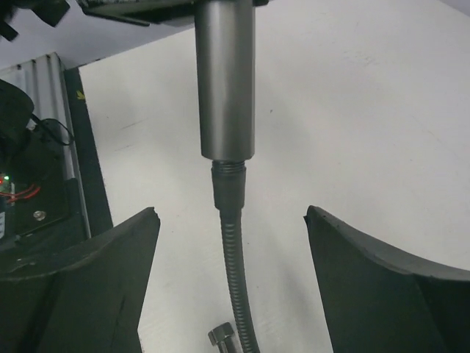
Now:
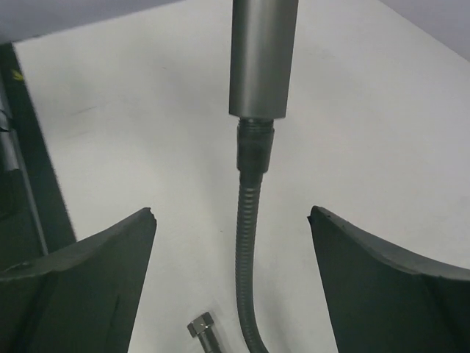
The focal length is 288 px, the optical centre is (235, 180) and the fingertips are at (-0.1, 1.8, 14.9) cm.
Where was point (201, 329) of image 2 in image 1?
[221, 339]
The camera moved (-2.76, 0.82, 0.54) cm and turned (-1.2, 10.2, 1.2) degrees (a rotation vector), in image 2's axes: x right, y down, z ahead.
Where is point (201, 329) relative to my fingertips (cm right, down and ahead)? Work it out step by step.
In image 1: (221, 339)
Lens distortion: small
With the camera's turn undone = (221, 339) rotated by (1.2, -10.2, -1.2) degrees = (172, 336)
Disparity in x = 172 - 201 = -29 px
Pixels from centre = 172 - 235 = -63 px
Depth = (focal length * move right - pixels from centre * move ahead) / disparity = (288 * (-2.76) - (-63) * 0.54) / (-29) = (-794.88 - (-34.02)) / (-29) = -760.86 / (-29) = 26.2 cm
Right of the camera ~ -3.2 cm
Down from the camera ~ 13.7 cm
From the fingertips = (right, down, depth) - fingertips = (-3.2, 13.7, 26.2) - (-0.1, 1.8, 14.9) = (-3.1, 11.9, 11.3) cm
Between the fingers? no
